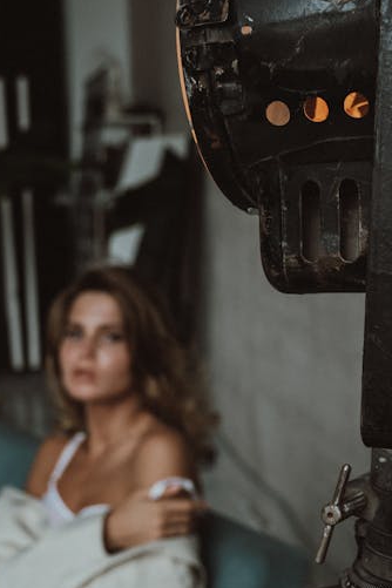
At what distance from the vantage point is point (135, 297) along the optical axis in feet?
6.37

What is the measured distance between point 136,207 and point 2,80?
7.38 feet

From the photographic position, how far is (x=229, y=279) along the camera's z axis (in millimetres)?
4268

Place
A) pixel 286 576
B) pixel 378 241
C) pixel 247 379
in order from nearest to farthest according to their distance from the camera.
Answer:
1. pixel 378 241
2. pixel 286 576
3. pixel 247 379

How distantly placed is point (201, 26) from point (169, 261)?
3845 mm

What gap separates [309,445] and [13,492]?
1.45 metres

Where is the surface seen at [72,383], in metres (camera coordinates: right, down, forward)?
(-0.23, 0.17, 1.90)

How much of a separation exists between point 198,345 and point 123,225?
704 mm

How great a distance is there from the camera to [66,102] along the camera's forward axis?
667cm

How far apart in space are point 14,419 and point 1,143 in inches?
77.8

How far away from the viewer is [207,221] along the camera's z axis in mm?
4609

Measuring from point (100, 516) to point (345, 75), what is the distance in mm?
1110

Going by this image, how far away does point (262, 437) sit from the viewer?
3853 mm

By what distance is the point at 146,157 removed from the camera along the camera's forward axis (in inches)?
198

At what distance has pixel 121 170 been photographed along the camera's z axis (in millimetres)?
5394

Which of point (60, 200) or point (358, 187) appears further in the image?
point (60, 200)

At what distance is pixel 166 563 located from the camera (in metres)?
1.52

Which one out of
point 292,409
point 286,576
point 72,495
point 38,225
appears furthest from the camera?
point 38,225

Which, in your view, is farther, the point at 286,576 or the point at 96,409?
the point at 96,409

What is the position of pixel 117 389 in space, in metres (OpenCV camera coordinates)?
(-0.15, 0.18, 1.91)

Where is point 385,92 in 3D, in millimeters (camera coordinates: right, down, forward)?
(114, -120, 627)

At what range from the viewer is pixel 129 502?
5.36ft

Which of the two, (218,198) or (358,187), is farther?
(218,198)
